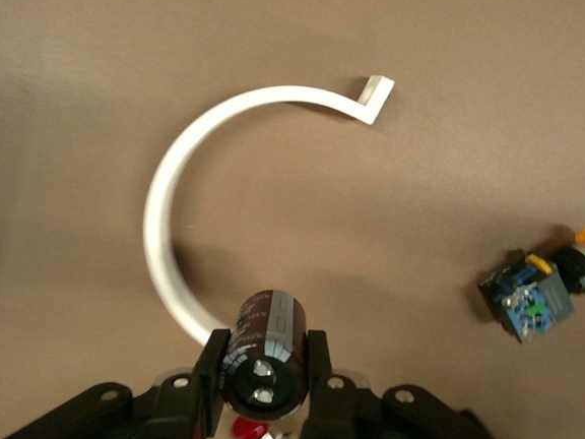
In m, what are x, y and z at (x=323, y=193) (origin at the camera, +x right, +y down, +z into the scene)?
(0.018, -0.015, 0.233)

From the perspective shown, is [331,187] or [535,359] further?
[535,359]

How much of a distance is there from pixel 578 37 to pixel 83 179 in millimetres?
294

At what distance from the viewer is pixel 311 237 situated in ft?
0.78

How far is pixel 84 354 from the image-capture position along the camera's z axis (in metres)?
0.24

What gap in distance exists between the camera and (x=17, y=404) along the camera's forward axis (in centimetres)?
24.4

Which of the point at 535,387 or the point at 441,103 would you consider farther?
the point at 535,387

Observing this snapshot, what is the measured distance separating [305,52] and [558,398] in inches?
11.36

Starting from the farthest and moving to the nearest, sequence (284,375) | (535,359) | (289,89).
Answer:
(535,359) → (289,89) → (284,375)

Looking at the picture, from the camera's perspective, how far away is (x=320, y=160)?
22.9 cm

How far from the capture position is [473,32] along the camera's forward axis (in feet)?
0.73

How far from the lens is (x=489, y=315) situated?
257mm

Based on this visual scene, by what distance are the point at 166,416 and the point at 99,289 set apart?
161mm

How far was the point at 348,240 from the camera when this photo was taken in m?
0.24

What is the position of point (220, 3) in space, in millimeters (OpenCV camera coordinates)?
(-38, -115, 208)

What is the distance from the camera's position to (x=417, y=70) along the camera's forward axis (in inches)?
8.77

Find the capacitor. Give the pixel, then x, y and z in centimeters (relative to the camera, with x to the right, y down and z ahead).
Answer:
(266, 351), at (-0.8, 4.3, 12.8)

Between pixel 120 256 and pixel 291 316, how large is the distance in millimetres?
128
